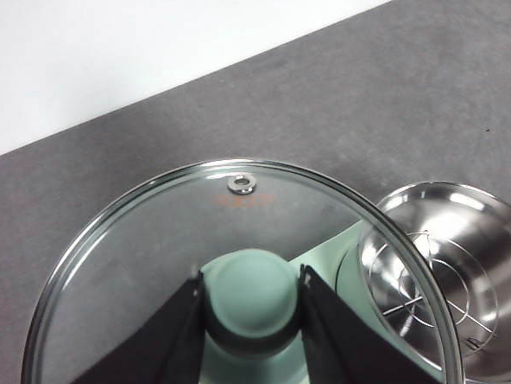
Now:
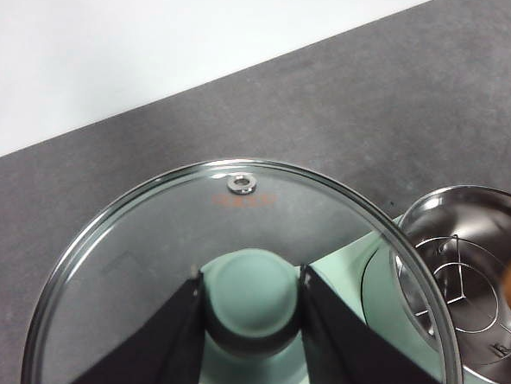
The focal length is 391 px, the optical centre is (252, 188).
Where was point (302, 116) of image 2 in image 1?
[276, 116]
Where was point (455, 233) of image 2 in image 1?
[426, 228]
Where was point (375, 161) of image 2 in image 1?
[349, 158]
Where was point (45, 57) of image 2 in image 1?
[8, 65]
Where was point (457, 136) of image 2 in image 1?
[430, 131]
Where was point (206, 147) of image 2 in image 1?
[180, 150]
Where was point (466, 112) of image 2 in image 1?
[438, 106]
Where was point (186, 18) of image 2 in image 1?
[153, 21]
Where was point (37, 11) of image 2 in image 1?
out of view
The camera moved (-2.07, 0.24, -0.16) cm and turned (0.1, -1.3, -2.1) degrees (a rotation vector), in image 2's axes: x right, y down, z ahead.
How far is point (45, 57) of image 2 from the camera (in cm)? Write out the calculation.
Same point in image 1: (8, 65)
Lens distortion: small
Without the rotation = (8, 65) rotated by (-0.1, 1.3, 2.1) degrees = (25, 59)
Shift in x = 25 − 45 = -20 px
Pixels from centre = 25 − 252 = -227 px
Depth = (focal length × move right − pixels from centre × move ahead) / shift = (391 × (-2.07) − (-227) × (-0.16)) / (-20) = (-809.37 − 36.32) / (-20) = -845.69 / (-20) = 42.3 cm
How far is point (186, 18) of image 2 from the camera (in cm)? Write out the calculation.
Same point in image 1: (153, 21)
Lens distortion: small
Without the rotation = (153, 21) rotated by (-0.1, 1.3, 2.1) degrees = (169, 19)
Shift in x = 169 − 186 = -17 px
Pixels from centre = 169 − 252 = -83 px
Depth = (focal length × move right − pixels from centre × move ahead) / shift = (391 × (-2.07) − (-83) × (-0.16)) / (-17) = (-809.37 − 13.28) / (-17) = -822.65 / (-17) = 48.4 cm
